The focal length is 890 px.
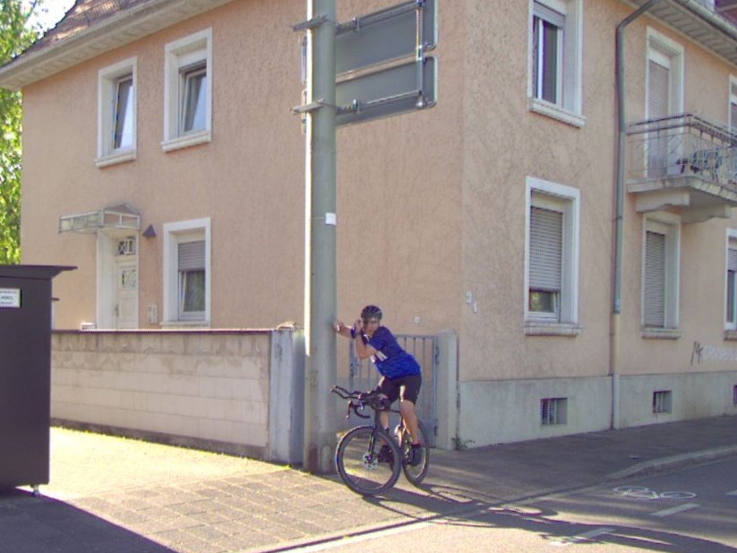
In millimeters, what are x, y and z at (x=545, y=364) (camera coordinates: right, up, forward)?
(2603, -1311, 14444)

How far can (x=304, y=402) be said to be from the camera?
32.8ft

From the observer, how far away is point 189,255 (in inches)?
648

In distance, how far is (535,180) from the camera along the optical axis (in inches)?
564

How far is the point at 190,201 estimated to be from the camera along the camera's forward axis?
1619 centimetres

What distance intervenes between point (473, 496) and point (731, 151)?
12.3 metres

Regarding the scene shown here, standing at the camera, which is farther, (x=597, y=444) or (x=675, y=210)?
(x=675, y=210)

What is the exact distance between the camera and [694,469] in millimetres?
12044

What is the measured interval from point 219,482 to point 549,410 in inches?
320

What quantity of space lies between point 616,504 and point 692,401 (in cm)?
1041

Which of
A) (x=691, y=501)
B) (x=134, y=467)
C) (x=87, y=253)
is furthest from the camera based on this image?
(x=87, y=253)

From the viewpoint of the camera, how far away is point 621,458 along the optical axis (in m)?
12.3

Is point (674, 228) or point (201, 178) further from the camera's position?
point (674, 228)

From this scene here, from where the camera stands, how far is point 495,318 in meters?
13.3

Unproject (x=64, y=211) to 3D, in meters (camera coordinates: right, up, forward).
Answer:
(-6.61, 1.43, 18.75)

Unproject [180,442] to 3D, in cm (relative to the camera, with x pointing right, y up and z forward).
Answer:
(-234, -200, 1088)

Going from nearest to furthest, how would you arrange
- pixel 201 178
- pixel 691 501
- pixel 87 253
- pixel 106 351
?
1. pixel 691 501
2. pixel 106 351
3. pixel 201 178
4. pixel 87 253

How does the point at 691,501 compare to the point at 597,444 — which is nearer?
the point at 691,501

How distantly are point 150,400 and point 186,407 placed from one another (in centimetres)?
73

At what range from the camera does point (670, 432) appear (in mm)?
15436

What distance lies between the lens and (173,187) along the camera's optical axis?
54.1 ft

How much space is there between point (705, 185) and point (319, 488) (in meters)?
11.1

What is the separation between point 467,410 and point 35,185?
11.9 meters
